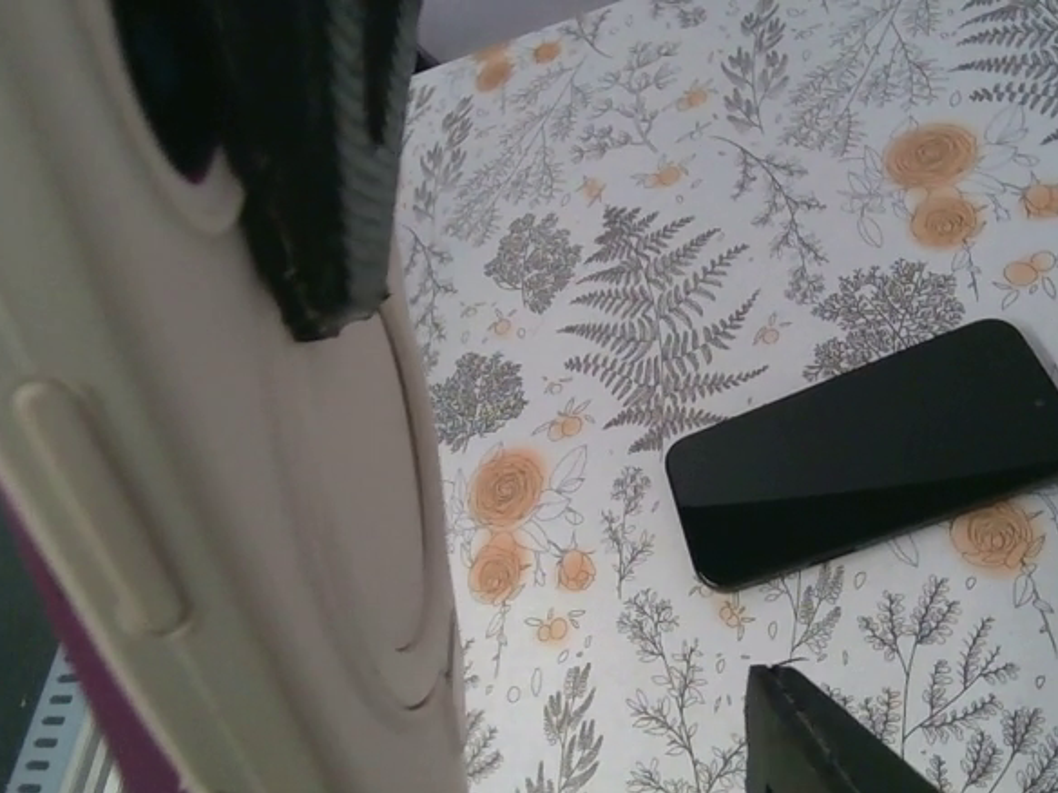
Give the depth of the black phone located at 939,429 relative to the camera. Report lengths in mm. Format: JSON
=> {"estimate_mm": 293}
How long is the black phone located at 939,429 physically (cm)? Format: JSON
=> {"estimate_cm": 14.7}
